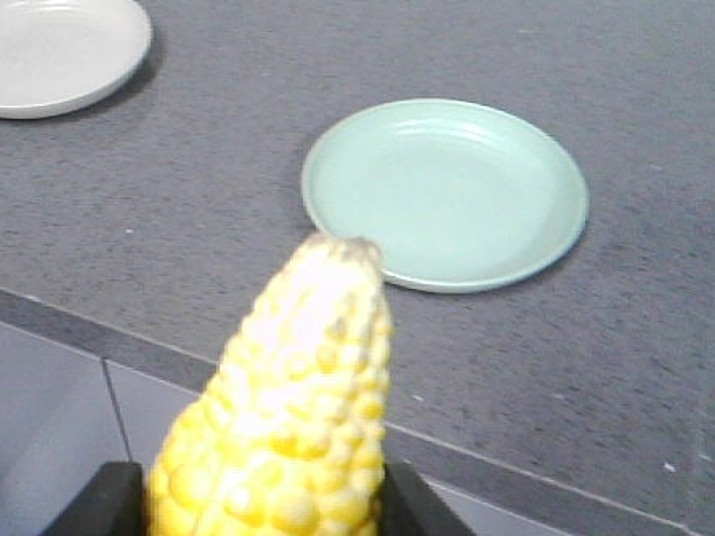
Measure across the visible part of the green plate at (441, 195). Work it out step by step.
True size: about 20.3 cm
Edges: (303, 195), (587, 195)
Apparent size = 587 - 303 = 284 px
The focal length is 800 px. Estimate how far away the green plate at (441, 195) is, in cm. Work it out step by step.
Depth = focal length * true size / apparent size = 800 * 20.3 / 284 = 57.2 cm
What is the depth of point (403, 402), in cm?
50.5
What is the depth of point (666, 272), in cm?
56.4
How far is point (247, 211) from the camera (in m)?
0.618
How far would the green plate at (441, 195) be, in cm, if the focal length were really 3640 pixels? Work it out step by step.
Depth = focal length * true size / apparent size = 3640 * 20.3 / 284 = 260.2 cm
